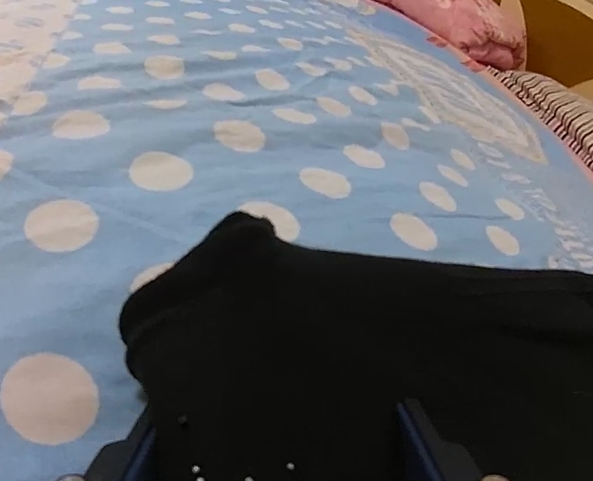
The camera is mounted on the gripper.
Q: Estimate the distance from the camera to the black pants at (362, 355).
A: About 122 mm
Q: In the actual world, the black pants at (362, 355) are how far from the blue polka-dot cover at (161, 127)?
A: About 167 mm
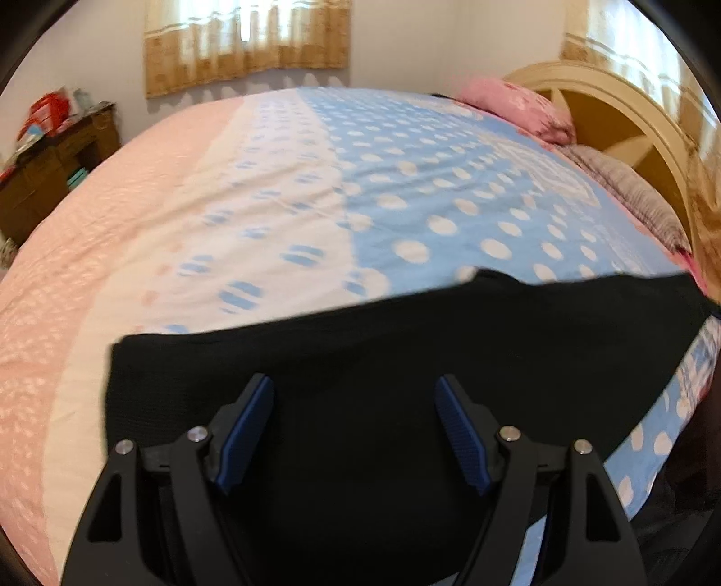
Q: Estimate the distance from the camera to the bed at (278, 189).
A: About 276 mm
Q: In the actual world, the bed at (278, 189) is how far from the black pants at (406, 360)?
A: About 235 mm
